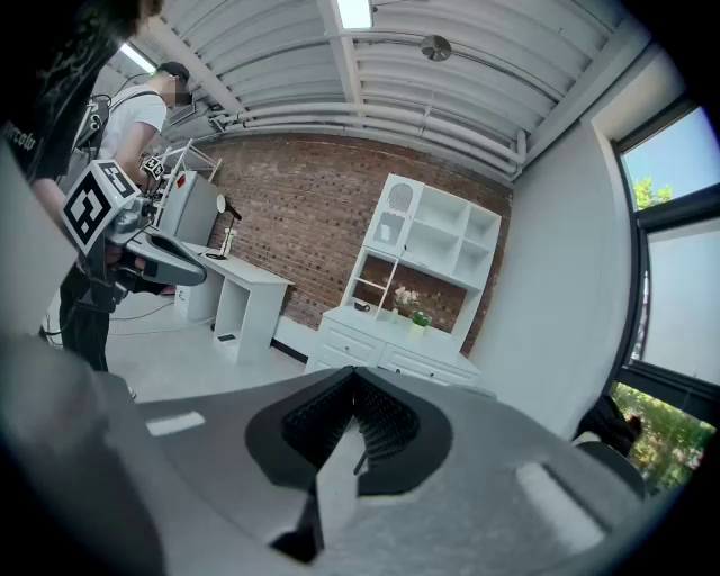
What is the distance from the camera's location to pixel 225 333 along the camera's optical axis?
131.9 centimetres

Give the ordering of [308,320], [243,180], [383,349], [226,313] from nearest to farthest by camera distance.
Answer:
[383,349] < [226,313] < [308,320] < [243,180]

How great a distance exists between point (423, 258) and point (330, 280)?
899 mm

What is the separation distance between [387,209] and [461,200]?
2.023ft

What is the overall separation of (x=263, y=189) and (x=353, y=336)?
6.662 feet

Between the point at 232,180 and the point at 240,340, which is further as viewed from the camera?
the point at 232,180

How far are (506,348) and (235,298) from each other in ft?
7.262

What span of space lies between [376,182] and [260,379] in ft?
6.877

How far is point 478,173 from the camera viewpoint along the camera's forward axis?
1396mm

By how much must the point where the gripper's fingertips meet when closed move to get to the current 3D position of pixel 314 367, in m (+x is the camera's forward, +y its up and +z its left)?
(0.865, -0.453, 0.249)

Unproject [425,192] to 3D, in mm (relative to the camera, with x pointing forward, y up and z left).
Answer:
(1264, 777, -586)

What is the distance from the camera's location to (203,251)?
1.315 metres

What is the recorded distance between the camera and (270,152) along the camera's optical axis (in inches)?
69.85

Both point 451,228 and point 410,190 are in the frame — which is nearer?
point 410,190

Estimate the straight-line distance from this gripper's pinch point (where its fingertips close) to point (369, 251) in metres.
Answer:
1.268

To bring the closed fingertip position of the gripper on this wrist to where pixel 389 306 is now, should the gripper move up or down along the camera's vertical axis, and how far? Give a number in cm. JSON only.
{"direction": "down", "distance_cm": 14.5}

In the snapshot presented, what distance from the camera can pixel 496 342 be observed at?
107.4 cm

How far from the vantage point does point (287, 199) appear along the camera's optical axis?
1721 millimetres

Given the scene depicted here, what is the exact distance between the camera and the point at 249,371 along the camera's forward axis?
1184 mm

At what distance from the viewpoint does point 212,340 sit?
1.276 metres

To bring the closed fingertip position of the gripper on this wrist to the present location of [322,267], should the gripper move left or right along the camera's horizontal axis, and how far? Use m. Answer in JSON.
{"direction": "left", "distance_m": 0.327}

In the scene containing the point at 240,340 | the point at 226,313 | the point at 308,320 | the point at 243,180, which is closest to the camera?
the point at 240,340

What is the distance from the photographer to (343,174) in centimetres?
161.9

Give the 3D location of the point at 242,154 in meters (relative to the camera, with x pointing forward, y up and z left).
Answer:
(1.857, 1.936, 1.679)

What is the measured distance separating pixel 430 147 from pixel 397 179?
722 mm

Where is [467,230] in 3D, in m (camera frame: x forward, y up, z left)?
(1.350, 0.506, -1.019)

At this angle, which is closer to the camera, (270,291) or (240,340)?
(240,340)
